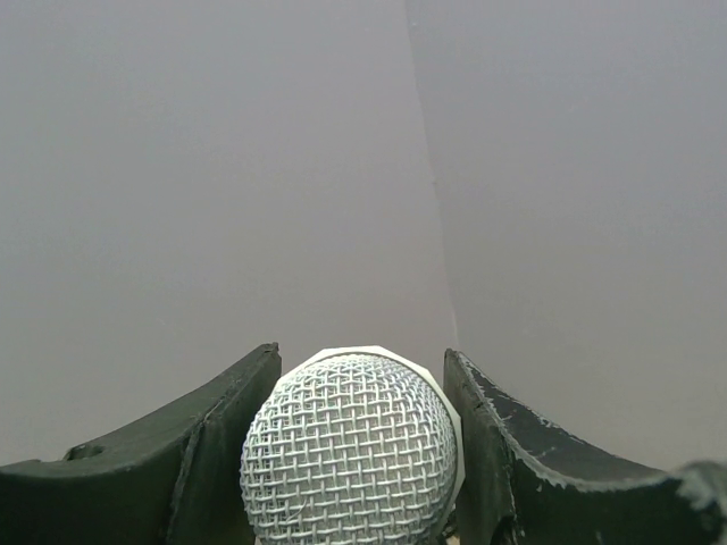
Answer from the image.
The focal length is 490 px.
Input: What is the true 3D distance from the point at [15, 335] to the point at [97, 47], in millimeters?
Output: roughly 167 millimeters
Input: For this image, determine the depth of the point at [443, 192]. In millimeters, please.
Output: 520 millimeters, roughly.
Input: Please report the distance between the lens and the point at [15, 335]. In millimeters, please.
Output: It's 278 millimeters away.
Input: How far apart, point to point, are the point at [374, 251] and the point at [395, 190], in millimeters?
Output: Around 64 millimeters.
